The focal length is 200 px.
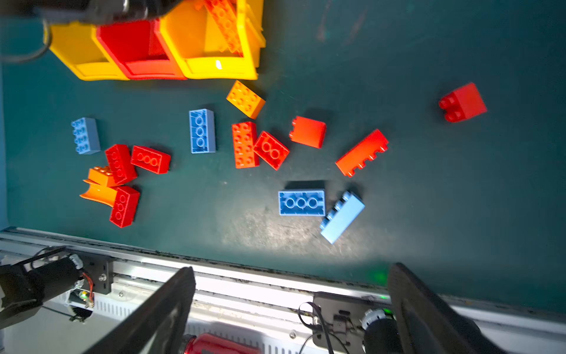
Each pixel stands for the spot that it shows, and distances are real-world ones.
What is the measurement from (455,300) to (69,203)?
0.71 m

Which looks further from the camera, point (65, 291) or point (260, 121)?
point (65, 291)

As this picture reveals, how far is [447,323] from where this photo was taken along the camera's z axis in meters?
0.06

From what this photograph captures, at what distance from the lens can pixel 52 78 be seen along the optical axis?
1.438 ft

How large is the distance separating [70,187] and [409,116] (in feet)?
2.16

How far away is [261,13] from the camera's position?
0.30m

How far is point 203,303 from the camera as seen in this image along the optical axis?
0.34m

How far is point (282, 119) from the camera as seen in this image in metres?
0.30

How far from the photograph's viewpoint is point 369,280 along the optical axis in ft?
0.90

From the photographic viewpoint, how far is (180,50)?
0.943ft

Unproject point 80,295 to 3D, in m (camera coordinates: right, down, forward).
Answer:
(-0.421, 0.254, 0.411)

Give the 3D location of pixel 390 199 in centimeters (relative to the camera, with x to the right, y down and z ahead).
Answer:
(14.2, 4.3, 26.4)

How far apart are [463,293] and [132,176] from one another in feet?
1.75

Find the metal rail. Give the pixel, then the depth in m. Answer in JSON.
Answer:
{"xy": [245, 276], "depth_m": 0.320}

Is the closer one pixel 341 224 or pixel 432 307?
pixel 432 307

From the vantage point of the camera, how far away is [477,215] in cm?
23.9

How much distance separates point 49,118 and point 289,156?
558mm

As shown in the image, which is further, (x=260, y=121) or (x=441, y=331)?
(x=260, y=121)
